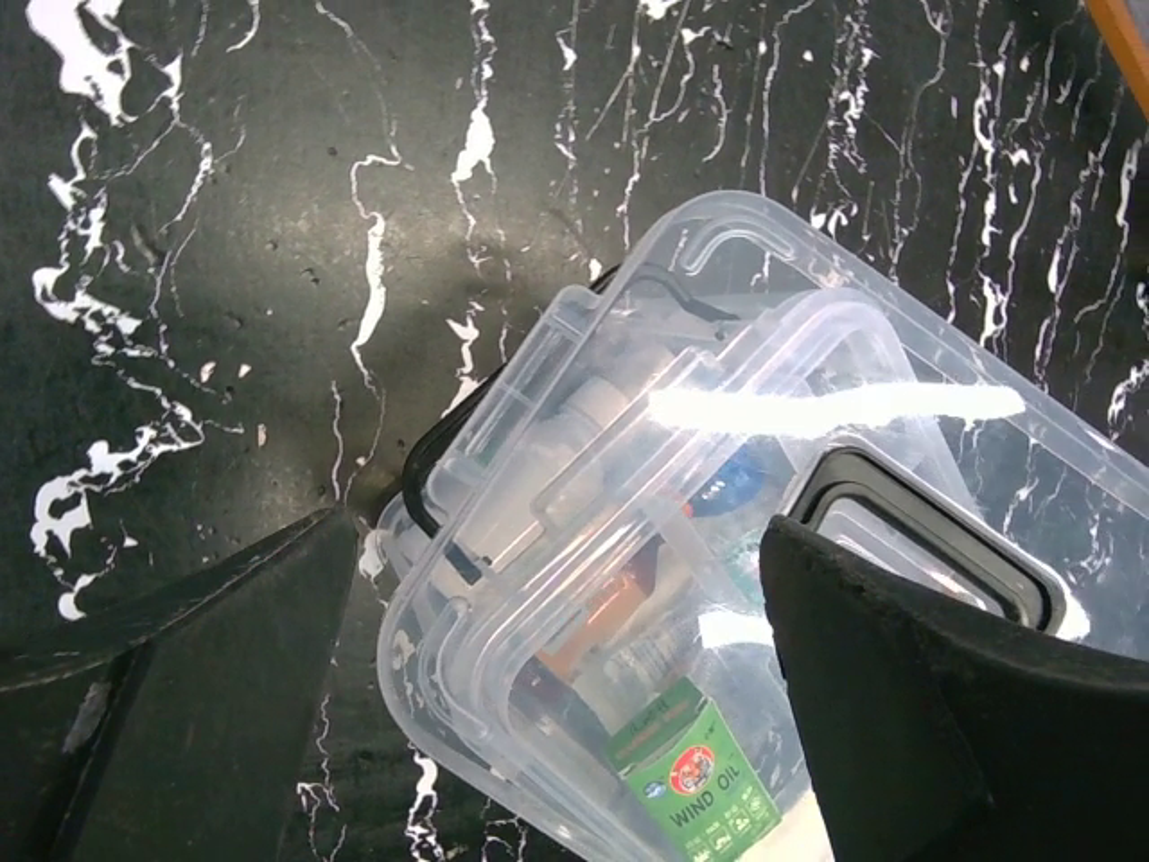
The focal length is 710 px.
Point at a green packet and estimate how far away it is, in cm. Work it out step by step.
Position in the image: (675, 753)
Endpoints: (650, 814), (737, 746)
Size in pixels = sqrt((737 - 650)^2 + (814 - 746)^2) = 110 px
True size: about 3.3 cm
Distance = focal length * true size / size in pixels = 710 * 3.3 / 110 = 21.3 cm
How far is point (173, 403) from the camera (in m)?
0.24
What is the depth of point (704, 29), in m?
0.29
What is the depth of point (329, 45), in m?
0.24
